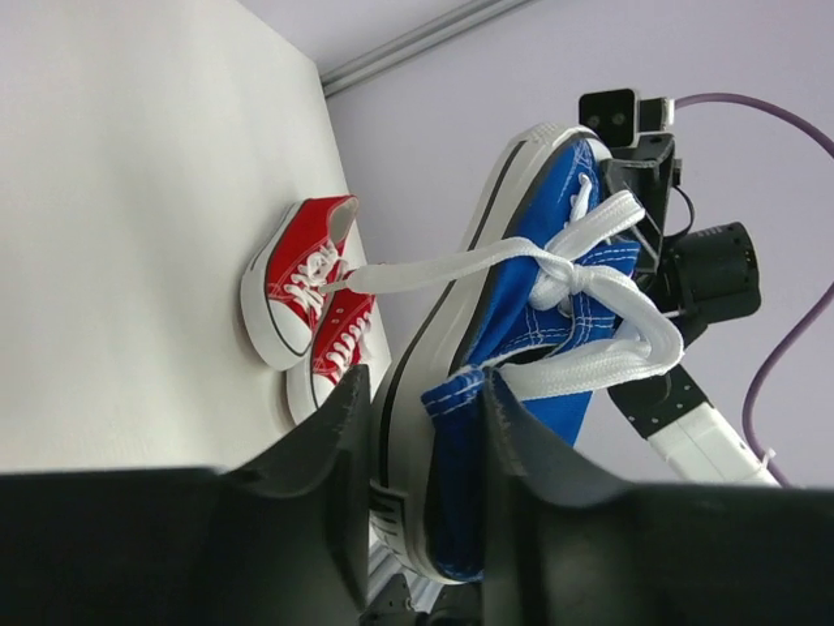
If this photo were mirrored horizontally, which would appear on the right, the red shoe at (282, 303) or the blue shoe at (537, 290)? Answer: the red shoe
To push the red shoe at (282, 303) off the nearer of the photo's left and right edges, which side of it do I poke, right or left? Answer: right
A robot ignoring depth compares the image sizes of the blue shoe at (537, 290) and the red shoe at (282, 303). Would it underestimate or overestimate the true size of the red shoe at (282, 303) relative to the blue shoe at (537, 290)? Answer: underestimate
